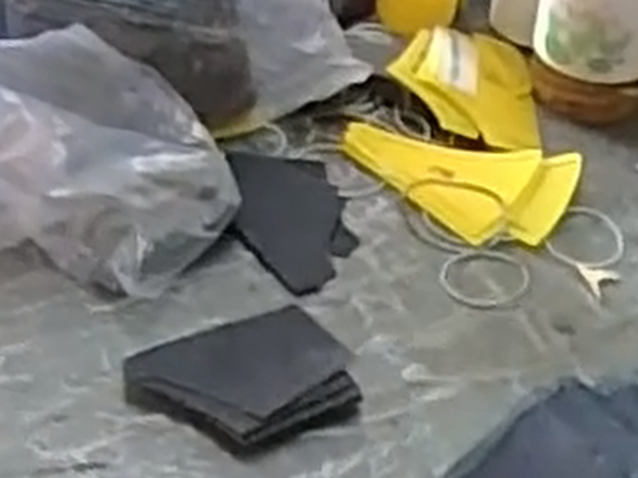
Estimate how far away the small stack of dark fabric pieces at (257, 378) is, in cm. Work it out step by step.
Edge pixels: (133, 402), (336, 339)
Actual span ≈ 10.3 cm
Span in pixels = sqrt((336 - 133)^2 + (402 - 339)^2) = 213 px
Focal length ≈ 1290 px
Depth = focal length * actual span / span in pixels = 1290 * 10.3 / 213 = 62.4 cm
